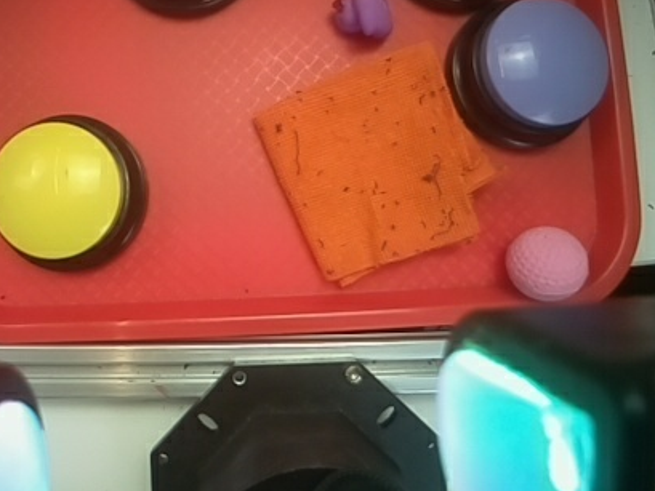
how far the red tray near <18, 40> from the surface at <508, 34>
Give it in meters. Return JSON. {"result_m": 0.278}
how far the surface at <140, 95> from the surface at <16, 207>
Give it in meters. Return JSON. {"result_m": 0.093}
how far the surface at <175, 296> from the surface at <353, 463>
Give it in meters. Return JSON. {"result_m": 0.133}
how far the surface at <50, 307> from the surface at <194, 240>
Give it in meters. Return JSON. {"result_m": 0.092}
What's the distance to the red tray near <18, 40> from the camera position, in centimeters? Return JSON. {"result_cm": 27.8}
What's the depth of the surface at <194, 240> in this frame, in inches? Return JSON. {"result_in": 11.6}
